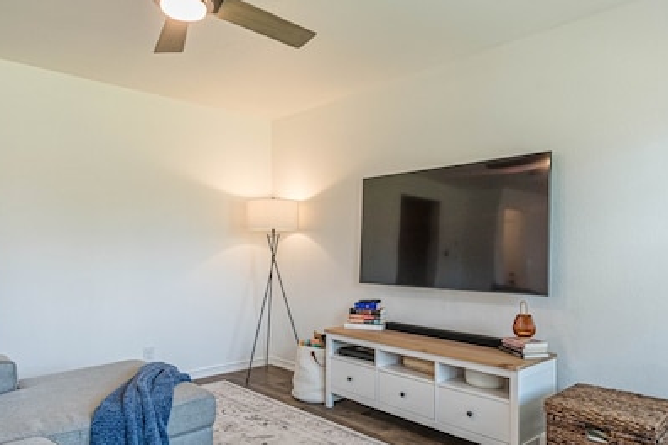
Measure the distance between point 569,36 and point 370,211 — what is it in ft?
5.73

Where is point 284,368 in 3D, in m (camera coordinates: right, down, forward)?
(-0.47, 1.40, 4.57)

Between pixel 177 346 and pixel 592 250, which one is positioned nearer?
pixel 592 250

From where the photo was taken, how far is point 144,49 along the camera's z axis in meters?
3.28

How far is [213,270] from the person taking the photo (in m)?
4.52

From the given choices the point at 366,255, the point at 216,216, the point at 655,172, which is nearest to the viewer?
the point at 655,172

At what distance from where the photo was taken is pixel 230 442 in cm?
282

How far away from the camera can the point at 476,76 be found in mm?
3293

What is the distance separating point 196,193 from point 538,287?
9.83 ft

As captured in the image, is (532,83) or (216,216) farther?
(216,216)

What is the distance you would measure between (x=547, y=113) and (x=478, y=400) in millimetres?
1711

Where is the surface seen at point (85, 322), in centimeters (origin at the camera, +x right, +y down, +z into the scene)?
(-193, 78, 375)

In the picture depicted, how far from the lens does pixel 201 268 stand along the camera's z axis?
4.44 metres

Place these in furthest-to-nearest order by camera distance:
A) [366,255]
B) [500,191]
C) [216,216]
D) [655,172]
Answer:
[216,216]
[366,255]
[500,191]
[655,172]

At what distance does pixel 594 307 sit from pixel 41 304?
3.69 metres

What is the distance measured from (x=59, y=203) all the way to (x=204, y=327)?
1.59m

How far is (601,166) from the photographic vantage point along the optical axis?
2.69 m

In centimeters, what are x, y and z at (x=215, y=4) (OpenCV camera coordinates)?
(-51, -93, 216)

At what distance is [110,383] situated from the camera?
7.93 ft

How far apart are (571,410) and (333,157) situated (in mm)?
2778

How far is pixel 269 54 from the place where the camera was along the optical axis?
3.32 m

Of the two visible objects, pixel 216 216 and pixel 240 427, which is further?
pixel 216 216

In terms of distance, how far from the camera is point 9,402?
2179mm
